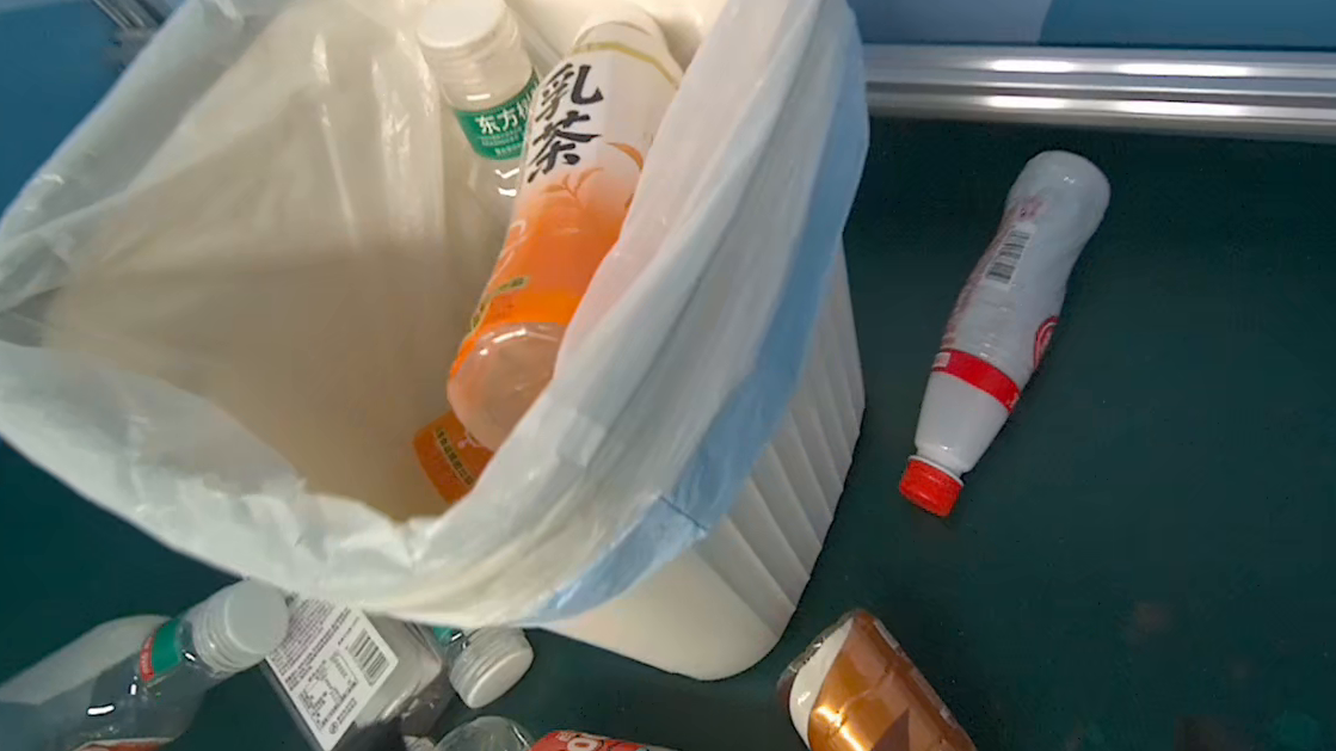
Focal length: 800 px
Q: After a quarter turn counterclockwise, is the orange bottle at (550, 239) above or below the white bottle at (998, 326)?
A) below B) above
A: A)
Q: If arms enter from the left and right edges of the photo and the nearer arm always does the grasp, should the right arm take the white bottle at (998, 326)?
A) yes B) no
A: A)
Q: If depth is the z coordinate along the optical axis, pointing away from the lens, is the depth of the orange bottle at (550, 239) lower than that of the white bottle at (998, 326)?
A) no B) yes
A: B)
